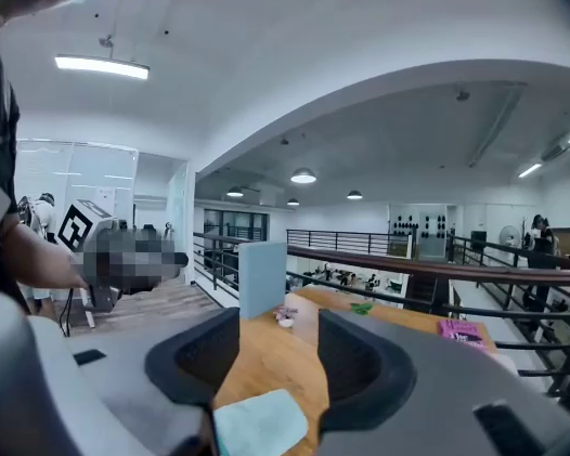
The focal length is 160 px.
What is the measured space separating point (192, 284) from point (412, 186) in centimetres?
670.7

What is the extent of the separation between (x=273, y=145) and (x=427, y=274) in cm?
432.1

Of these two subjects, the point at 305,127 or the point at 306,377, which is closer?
the point at 306,377

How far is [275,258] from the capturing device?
2.351ft

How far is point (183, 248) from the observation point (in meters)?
2.62

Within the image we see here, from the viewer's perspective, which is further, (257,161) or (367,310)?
(257,161)

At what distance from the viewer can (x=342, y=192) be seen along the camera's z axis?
6.06 meters

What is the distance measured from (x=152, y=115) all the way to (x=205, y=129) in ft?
3.24

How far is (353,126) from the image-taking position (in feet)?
10.12

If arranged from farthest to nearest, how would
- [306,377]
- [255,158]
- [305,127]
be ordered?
1. [255,158]
2. [305,127]
3. [306,377]

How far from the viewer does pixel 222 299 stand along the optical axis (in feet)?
6.88

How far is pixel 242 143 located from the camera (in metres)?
1.75

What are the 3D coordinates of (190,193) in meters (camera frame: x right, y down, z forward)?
(-1.670, -0.613, 2.605)

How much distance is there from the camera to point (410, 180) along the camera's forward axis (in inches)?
179.27

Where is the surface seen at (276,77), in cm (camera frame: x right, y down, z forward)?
(-7.7, -157.1, 134.6)

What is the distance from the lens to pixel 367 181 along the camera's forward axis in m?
5.44

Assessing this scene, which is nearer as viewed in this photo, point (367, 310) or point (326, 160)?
point (367, 310)

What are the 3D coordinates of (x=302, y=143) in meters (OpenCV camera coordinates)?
(0.469, -2.188, 3.942)

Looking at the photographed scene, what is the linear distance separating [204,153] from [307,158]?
3210 millimetres

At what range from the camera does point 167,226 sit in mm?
3667

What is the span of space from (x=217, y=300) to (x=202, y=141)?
2742 mm

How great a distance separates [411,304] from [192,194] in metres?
3.19

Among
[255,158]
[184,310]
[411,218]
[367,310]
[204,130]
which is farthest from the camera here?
[411,218]
